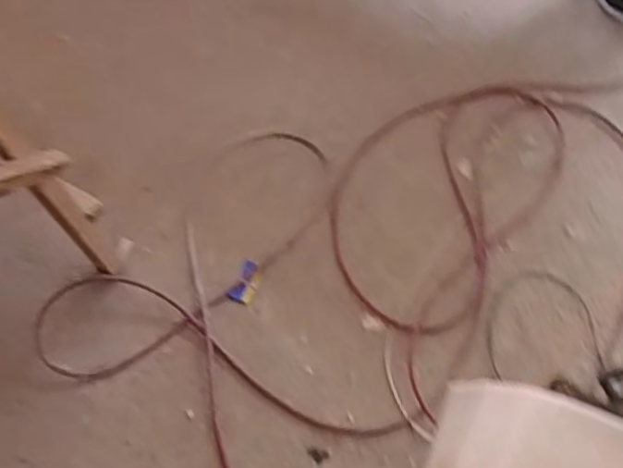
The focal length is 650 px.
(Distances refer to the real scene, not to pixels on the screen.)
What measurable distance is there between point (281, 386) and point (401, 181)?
0.626 metres

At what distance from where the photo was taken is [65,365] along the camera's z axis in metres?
1.493

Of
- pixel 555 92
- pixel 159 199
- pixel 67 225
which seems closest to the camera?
pixel 67 225

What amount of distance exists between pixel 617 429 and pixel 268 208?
102.5 centimetres

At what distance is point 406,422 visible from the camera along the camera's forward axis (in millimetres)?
1431

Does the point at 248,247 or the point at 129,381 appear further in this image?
the point at 248,247

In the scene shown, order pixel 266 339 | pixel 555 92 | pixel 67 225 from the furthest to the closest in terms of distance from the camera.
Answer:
pixel 555 92 > pixel 266 339 > pixel 67 225

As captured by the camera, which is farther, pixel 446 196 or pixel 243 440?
pixel 446 196

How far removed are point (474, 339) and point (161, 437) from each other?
2.449 ft

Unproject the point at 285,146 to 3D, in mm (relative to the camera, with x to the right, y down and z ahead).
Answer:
(-73, -241, 1798)

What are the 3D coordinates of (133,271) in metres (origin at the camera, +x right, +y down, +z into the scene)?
(-0.440, 0.093, 1.612)

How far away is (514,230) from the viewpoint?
5.510 ft

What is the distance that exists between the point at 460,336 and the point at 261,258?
52.1cm

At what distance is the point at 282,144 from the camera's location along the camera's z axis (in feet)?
5.918

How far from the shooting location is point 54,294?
1542 millimetres

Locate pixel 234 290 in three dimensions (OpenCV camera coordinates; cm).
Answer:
(-18.8, 13.9, 159.1)

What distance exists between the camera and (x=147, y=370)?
148.4 centimetres

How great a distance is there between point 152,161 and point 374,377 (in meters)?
0.816

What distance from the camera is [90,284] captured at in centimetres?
154.2

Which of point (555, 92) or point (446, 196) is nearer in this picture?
point (446, 196)

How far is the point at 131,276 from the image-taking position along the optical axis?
62.80 inches

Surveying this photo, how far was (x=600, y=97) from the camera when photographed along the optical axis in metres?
1.923

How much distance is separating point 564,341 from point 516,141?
0.581 m
